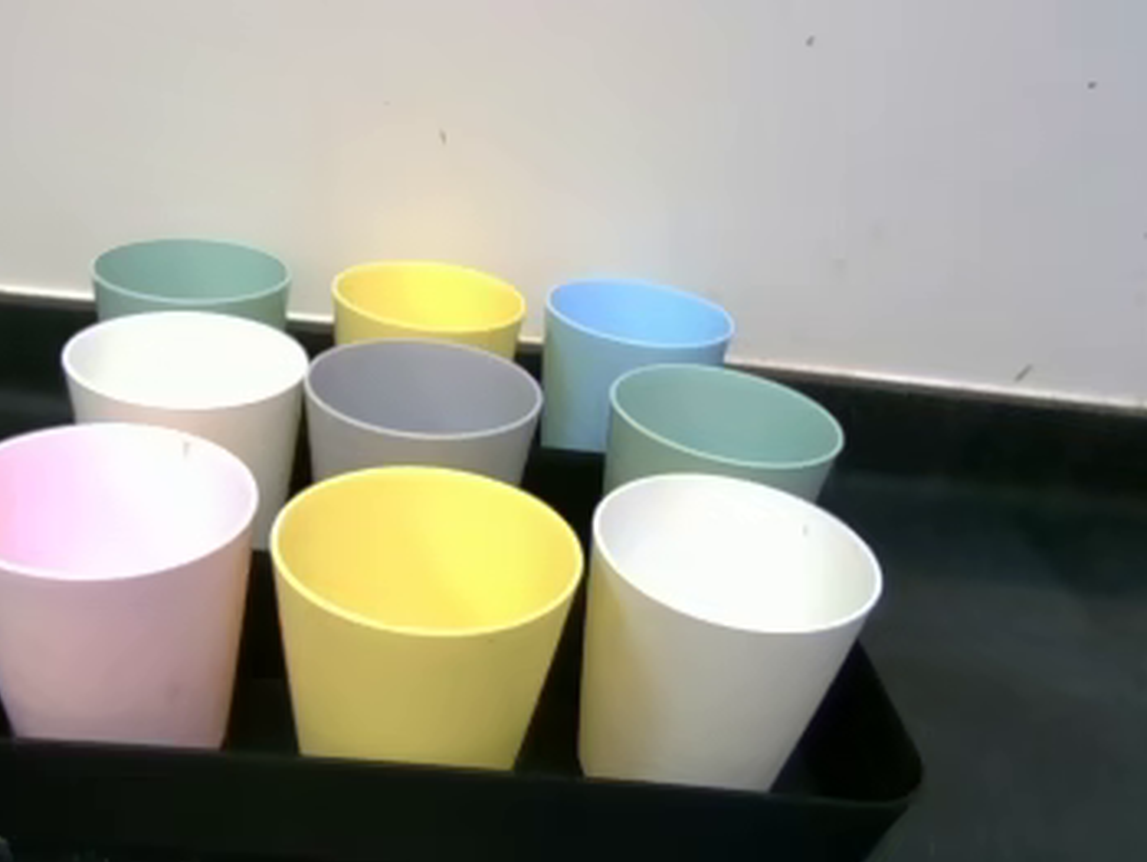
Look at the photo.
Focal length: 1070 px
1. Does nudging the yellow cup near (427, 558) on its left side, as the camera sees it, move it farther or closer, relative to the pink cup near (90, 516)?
Farther
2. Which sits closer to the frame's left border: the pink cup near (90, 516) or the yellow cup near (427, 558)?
The pink cup
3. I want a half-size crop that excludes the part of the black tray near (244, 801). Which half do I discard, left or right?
Left
